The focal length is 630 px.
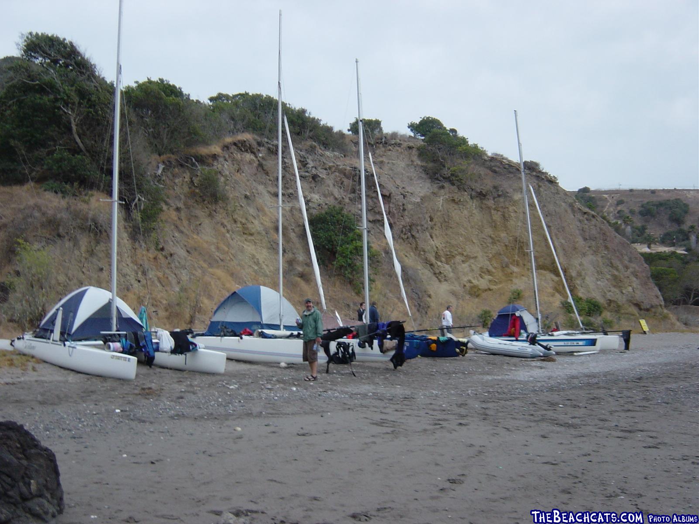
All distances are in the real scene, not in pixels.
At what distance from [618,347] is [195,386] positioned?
1722cm

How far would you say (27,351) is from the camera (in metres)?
11.7

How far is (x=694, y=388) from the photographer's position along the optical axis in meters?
12.5

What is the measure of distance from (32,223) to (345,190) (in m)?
15.6

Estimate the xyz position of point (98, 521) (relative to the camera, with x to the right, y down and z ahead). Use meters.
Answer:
(-1.70, 1.76, 4.28)

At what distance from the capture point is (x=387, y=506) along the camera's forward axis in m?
4.98

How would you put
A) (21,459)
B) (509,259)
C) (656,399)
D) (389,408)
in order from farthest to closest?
(509,259) → (656,399) → (389,408) → (21,459)

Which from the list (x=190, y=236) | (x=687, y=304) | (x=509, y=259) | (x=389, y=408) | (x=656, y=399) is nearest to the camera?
(x=389, y=408)

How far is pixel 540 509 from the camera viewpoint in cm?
515

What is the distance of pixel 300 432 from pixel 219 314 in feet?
37.2

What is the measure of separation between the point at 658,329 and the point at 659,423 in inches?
1195

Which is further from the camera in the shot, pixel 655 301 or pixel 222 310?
pixel 655 301

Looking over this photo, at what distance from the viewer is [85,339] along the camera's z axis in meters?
12.6

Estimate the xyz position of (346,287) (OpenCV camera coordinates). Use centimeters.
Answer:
(-15, 111, 2762)

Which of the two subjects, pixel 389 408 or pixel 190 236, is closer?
pixel 389 408

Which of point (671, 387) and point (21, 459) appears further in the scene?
point (671, 387)

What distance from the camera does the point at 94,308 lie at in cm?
1319

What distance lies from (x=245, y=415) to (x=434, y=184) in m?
29.4

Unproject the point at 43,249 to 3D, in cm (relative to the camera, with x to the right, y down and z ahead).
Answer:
(-881, -37, 1814)

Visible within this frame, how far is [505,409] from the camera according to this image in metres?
9.36

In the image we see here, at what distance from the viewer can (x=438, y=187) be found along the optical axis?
36003 mm

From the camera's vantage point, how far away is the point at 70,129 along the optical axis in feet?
69.7

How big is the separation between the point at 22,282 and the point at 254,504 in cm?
1350
